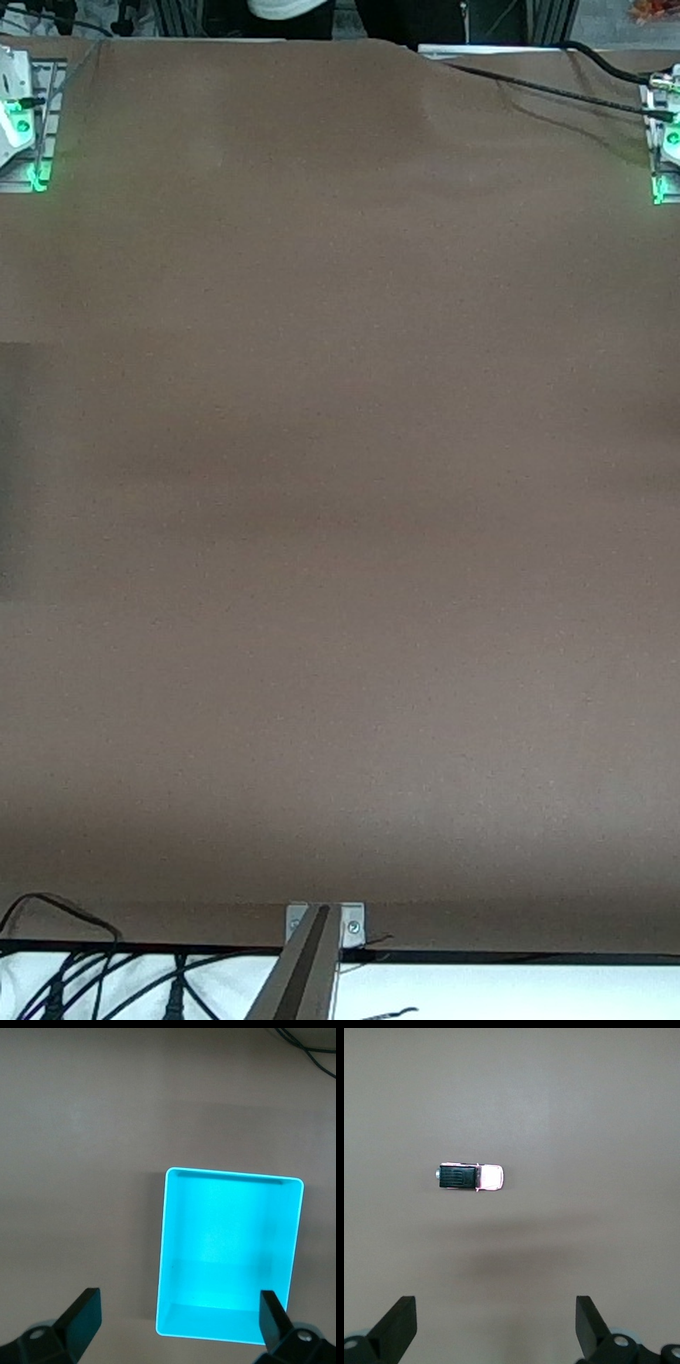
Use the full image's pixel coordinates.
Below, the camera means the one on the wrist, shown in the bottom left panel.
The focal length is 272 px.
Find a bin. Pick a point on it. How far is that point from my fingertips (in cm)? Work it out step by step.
Where the fingertips would meet: pixel (182, 1295), depth ≈ 16.4 cm
Bin: pixel (230, 1239), depth ≈ 58.9 cm
Forward = object depth − fingertip depth = 58.9 − 16.4 = 42.5 cm
Right of the fingertips ≈ 7.5 cm
Down from the fingertips ≈ 3.1 cm
Distance = √(forward² + right² + down²) = √(42.5² + 7.5² + 3.1²) = 43.3 cm
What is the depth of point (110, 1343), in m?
0.629
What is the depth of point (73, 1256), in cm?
60.4
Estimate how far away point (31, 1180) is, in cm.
58.5
